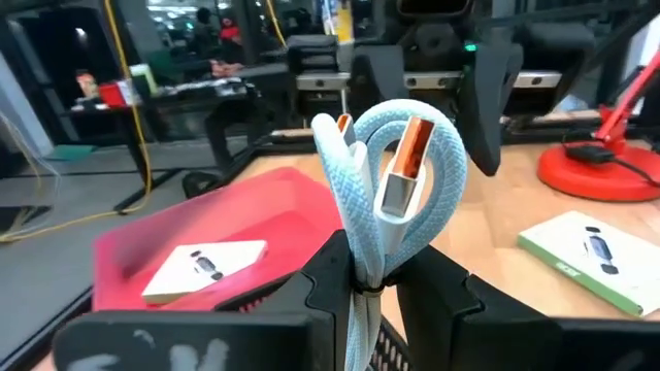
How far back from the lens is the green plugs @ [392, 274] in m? not visible
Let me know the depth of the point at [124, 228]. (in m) ~0.40 meters
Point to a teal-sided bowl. can't see any teal-sided bowl
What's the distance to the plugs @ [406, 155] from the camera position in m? ~0.07 meters
